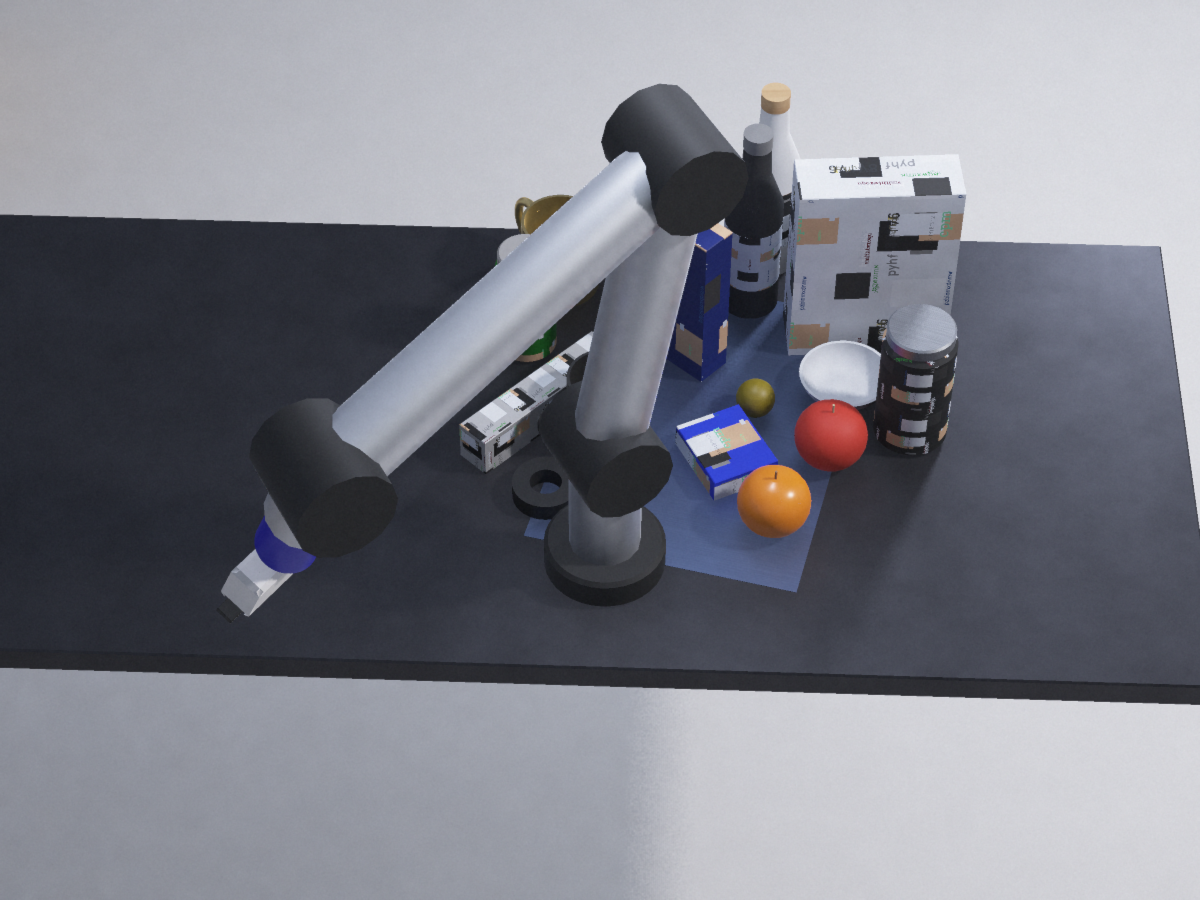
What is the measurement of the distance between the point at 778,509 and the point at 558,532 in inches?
8.38

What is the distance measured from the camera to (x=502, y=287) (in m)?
2.371

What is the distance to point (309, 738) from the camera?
3.664 meters

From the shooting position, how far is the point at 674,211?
241.4cm

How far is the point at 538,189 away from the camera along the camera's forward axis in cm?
436.3

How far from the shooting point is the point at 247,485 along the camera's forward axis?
9.371 ft

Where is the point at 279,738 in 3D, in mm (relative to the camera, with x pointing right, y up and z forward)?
(-408, -368, 3664)

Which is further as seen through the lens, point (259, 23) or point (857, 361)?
point (259, 23)

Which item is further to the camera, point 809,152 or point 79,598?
point 809,152

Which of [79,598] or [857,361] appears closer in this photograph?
[79,598]

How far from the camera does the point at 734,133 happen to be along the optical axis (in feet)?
14.603

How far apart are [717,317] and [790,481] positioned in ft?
0.720

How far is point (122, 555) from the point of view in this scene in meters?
2.794

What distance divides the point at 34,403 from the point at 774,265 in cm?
77.2

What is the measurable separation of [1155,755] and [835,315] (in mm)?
999

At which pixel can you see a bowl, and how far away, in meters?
(841, 373), 2.957 meters

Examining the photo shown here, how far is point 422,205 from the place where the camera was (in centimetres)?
433.8

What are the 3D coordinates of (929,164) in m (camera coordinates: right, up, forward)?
(0.327, 0.283, 2.853)
